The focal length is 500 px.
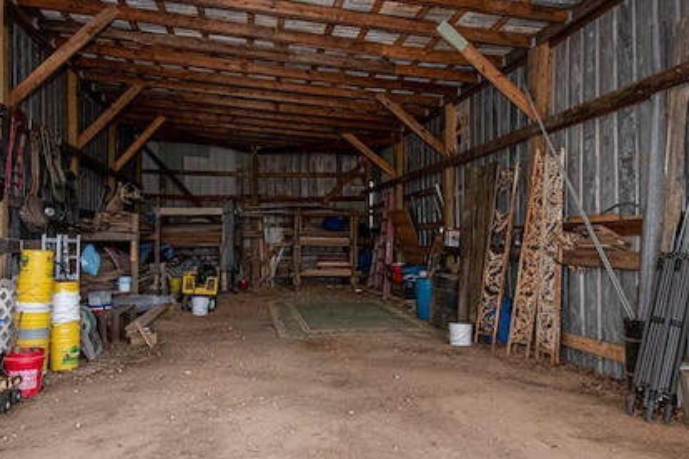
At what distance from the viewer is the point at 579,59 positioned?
5.89m

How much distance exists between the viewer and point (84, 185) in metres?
8.99

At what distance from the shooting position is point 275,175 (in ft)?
47.9

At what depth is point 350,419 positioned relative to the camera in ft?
11.8

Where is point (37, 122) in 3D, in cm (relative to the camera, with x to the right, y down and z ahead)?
(-432, -150, 671)

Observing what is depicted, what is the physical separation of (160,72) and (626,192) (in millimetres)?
7121

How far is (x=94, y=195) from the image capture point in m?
9.60

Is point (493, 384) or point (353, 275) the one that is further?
point (353, 275)

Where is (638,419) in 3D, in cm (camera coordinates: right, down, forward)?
(223, 146, 391)

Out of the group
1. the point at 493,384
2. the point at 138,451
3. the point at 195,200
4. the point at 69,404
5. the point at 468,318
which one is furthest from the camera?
the point at 195,200

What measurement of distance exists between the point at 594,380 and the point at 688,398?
1278 millimetres

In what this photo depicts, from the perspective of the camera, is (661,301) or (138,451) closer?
(138,451)

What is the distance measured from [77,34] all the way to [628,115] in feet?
20.8

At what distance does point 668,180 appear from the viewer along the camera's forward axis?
4432mm

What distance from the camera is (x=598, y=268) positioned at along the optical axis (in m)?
5.38

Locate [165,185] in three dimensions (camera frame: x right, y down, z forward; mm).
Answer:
(-5172, -1255, 13960)

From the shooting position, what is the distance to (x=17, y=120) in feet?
18.9

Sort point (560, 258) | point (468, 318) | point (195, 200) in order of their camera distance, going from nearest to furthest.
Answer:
point (560, 258) < point (468, 318) < point (195, 200)

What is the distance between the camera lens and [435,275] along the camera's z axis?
8228mm

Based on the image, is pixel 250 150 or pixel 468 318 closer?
pixel 468 318

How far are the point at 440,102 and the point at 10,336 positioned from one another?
7796 millimetres

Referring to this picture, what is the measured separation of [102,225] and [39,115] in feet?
7.79

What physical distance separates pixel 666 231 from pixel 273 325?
5.12 m
